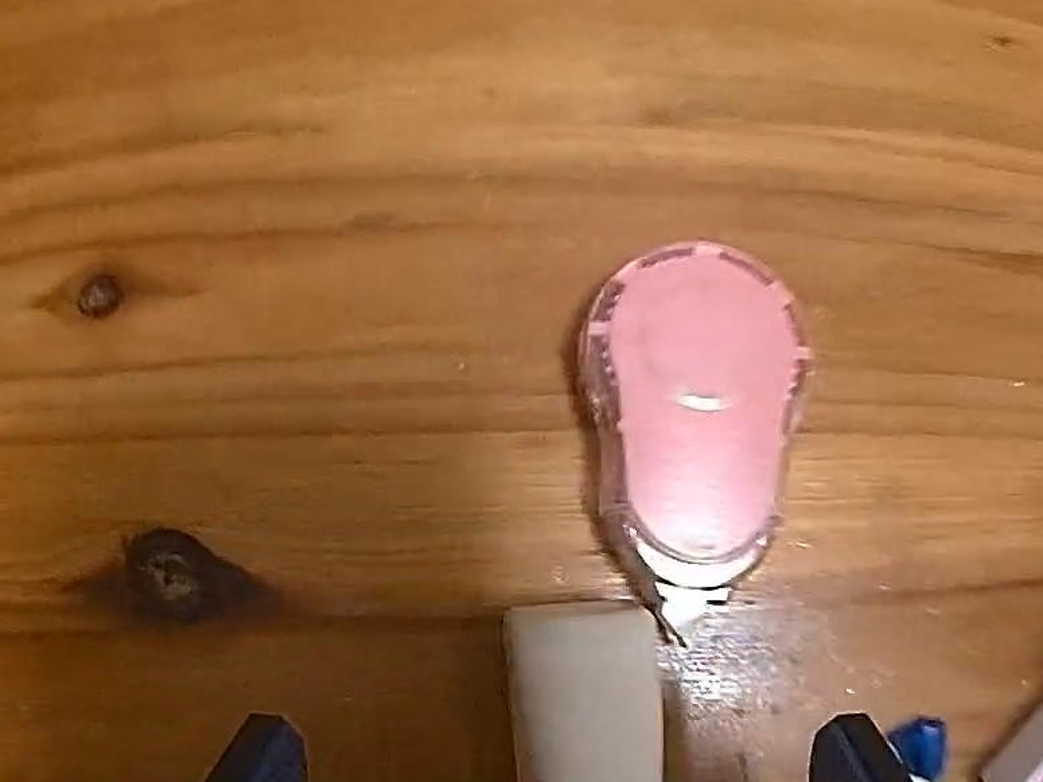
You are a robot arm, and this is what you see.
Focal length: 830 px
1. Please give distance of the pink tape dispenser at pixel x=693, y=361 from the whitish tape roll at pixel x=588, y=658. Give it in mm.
63 millimeters
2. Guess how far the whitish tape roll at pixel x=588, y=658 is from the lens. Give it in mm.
127 millimeters
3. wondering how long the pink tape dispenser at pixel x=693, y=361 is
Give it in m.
0.069 meters
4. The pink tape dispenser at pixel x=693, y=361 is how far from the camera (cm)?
15.5 centimeters
